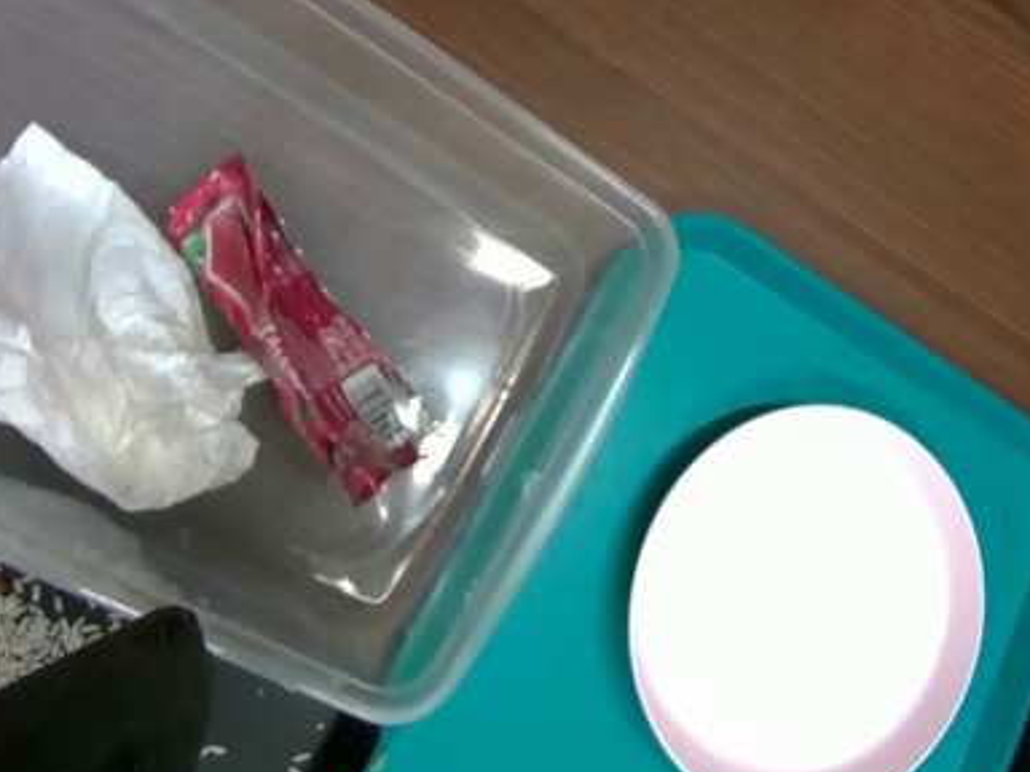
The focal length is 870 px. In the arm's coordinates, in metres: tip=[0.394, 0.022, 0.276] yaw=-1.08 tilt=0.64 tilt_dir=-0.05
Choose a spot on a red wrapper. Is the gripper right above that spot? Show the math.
Red wrapper: pixel (350, 403)
Going straight down, the gripper lands at: (383, 483)
Error right in the picture ~ -0.015 m
Error up in the picture ~ 0.031 m
Picture right, in the arm's axes = (cos(yaw), sin(yaw)) = (cos(-1.08), sin(-1.08)) = (0.471, -0.882)
Picture up, in the arm's axes = (-sin(yaw), cos(yaw)) = (0.882, 0.471)
Move = error right * picture right + error up * picture up = -0.015 * (0.471, -0.882) + 0.031 * (0.882, 0.471) = (0.020, 0.028) m
New position = tip + move = (0.394, 0.022) + (0.020, 0.028) = (0.414, 0.050) m
Length of the move = sqrt(0.020**2 + 0.028**2) = 0.034 m
Lined up (within 0.02 m)? 0.034 >= 0.02, so no
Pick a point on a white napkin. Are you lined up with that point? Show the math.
White napkin: pixel (52, 331)
Going straight down, the gripper lands at: (383, 483)
Error right in the picture ~ -0.111 m
Error up in the picture ~ 0.054 m
Picture right, in the arm's axes = (cos(yaw), sin(yaw)) = (cos(-1.08), sin(-1.08)) = (0.471, -0.882)
Picture up, in the arm's axes = (-sin(yaw), cos(yaw)) = (0.882, 0.471)
Move = error right * picture right + error up * picture up = -0.111 * (0.471, -0.882) + 0.054 * (0.882, 0.471) = (-0.005, 0.123) m
New position = tip + move = (0.394, 0.022) + (-0.005, 0.123) = (0.389, 0.145) m
Length of the move = sqrt((-0.005)**2 + 0.123**2) = 0.123 m
Lined up (within 0.02 m)? 0.123 >= 0.02, so no
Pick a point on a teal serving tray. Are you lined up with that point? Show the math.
Teal serving tray: pixel (535, 757)
Going straight down, the gripper lands at: (383, 483)
Error right in the picture ~ 0.067 m
Error up in the picture ~ -0.117 m
Picture right, in the arm's axes = (cos(yaw), sin(yaw)) = (cos(-1.08), sin(-1.08)) = (0.471, -0.882)
Picture up, in the arm's axes = (-sin(yaw), cos(yaw)) = (0.882, 0.471)
Move = error right * picture right + error up * picture up = 0.067 * (0.471, -0.882) + (-0.117) * (0.882, 0.471) = (-0.072, -0.114) m
New position = tip + move = (0.394, 0.022) + (-0.072, -0.114) = (0.322, -0.092) m
Length of the move = sqrt((-0.072)**2 + (-0.114)**2) = 0.135 m
Lined up (within 0.02 m)? 0.135 >= 0.02, so no
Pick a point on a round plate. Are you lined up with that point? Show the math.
Round plate: pixel (808, 577)
Going straight down, the gripper lands at: (383, 483)
Error right in the picture ~ 0.198 m
Error up in the picture ~ -0.048 m
Picture right, in the arm's axes = (cos(yaw), sin(yaw)) = (cos(-1.08), sin(-1.08)) = (0.471, -0.882)
Picture up, in the arm's axes = (-sin(yaw), cos(yaw)) = (0.882, 0.471)
Move = error right * picture right + error up * picture up = 0.198 * (0.471, -0.882) + (-0.048) * (0.882, 0.471) = (0.051, -0.197) m
New position = tip + move = (0.394, 0.022) + (0.051, -0.197) = (0.445, -0.175) m
Length of the move = sqrt(0.051**2 + (-0.197)**2) = 0.203 m
Lined up (within 0.02 m)? 0.203 >= 0.02, so no
